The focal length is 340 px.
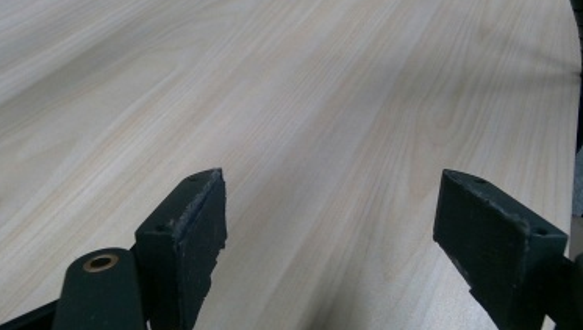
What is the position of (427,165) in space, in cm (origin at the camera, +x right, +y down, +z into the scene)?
(7.1, 0.0, 17.4)

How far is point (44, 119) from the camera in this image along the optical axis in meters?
0.189

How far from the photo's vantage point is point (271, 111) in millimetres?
194

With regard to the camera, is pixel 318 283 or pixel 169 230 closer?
pixel 169 230

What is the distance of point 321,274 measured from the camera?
0.141m

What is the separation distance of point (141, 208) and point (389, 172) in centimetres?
12.1

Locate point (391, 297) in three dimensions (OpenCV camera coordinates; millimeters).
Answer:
(41, 54, 135)

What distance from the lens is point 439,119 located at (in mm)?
193

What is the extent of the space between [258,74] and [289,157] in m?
0.067

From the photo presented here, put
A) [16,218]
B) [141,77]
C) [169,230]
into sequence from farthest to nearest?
1. [141,77]
2. [16,218]
3. [169,230]

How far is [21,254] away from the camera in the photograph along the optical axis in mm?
145

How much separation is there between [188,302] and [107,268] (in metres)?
0.018

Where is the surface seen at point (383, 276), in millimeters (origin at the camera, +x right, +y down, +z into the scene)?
(39, 47, 141)

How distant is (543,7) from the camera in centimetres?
26.4

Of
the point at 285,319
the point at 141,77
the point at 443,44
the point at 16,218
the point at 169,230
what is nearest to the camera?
the point at 169,230

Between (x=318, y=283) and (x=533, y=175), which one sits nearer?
(x=318, y=283)

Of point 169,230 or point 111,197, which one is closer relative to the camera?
point 169,230

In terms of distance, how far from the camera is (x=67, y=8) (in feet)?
0.824

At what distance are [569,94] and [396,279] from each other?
172 millimetres

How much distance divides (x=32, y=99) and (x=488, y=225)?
0.769 ft

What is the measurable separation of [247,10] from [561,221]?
0.772 ft

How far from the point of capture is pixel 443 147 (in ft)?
0.592

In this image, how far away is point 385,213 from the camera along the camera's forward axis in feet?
0.517
